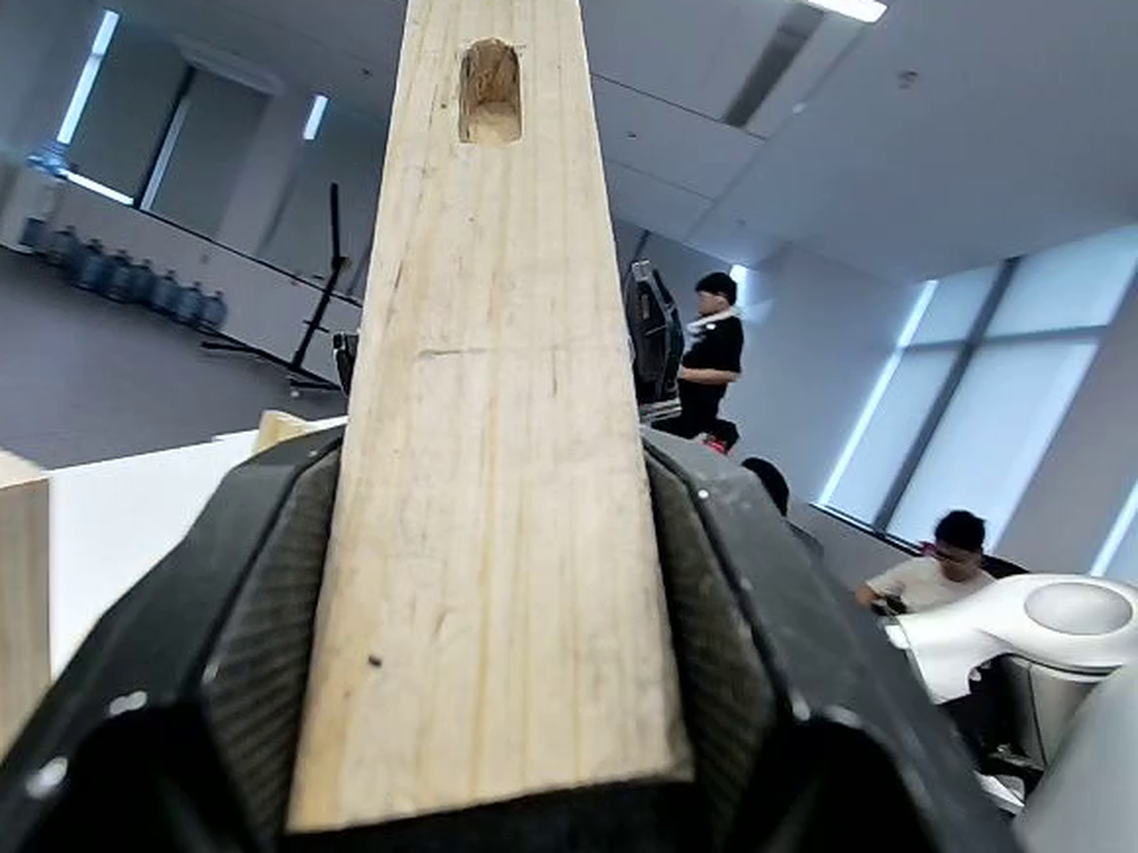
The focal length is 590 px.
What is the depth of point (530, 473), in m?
0.079
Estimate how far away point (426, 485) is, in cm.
7.8
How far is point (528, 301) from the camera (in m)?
0.094
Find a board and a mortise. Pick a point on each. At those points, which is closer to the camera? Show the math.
Board: at (491, 665), depth ≈ 6.6 cm
Mortise: at (491, 112), depth ≈ 11.9 cm
Comparison: 6.6 < 11.9
Closer to the camera: board
